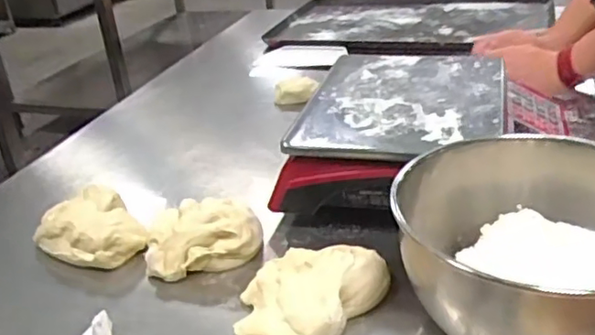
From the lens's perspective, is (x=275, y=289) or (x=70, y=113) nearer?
(x=275, y=289)

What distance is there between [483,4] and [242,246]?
0.990 m

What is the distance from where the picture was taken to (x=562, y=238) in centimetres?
57.0

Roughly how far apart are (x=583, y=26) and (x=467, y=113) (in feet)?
1.539

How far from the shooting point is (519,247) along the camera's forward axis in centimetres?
57.6

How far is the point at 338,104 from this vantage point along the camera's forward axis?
0.712 metres

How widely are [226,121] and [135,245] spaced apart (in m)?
0.508

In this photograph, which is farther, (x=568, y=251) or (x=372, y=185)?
(x=372, y=185)

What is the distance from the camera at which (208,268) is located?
2.053 feet

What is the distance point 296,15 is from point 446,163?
0.907 m

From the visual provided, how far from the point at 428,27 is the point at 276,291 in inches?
35.43

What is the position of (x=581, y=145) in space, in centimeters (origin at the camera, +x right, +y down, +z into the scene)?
(24.8, -1.9, 53.8)

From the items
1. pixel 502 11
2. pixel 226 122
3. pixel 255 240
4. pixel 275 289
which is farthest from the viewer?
pixel 502 11

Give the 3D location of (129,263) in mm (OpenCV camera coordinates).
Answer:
(-178, 102, 655)

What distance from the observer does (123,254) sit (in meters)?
0.645

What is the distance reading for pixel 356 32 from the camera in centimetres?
131.1

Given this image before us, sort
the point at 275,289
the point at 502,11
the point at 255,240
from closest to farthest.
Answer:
1. the point at 275,289
2. the point at 255,240
3. the point at 502,11

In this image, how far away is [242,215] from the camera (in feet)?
2.083

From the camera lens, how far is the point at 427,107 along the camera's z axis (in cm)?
69.0

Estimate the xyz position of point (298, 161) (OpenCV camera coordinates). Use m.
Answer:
(0.001, -0.006, 0.639)

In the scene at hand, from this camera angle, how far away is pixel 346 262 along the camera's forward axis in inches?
22.07

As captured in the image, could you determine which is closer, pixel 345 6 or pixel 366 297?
pixel 366 297

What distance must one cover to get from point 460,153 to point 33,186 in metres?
0.626
